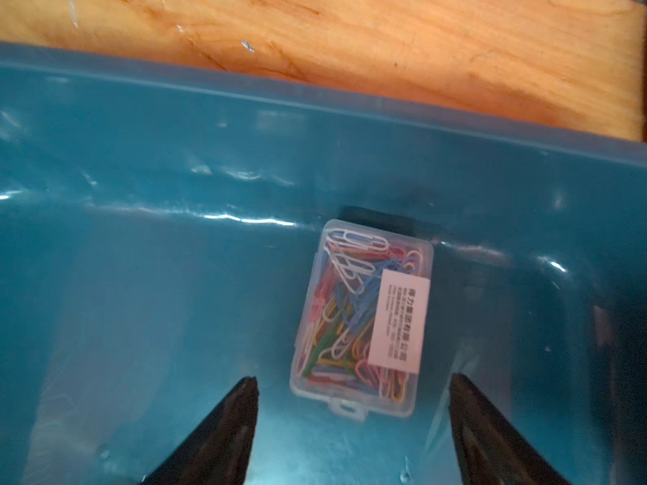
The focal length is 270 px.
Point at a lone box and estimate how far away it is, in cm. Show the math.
Location: (358, 318)
Endpoints: (302, 311), (424, 332)
Apparent span = √((424 − 302)² + (332 − 311)²) = 124 px
Actual span ≈ 5.1 cm
Distance = focal length × actual span / apparent span = 270 × 5.1 / 124 = 11.1 cm
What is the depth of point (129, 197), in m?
0.136
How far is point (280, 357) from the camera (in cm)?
13.1
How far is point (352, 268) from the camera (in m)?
0.116
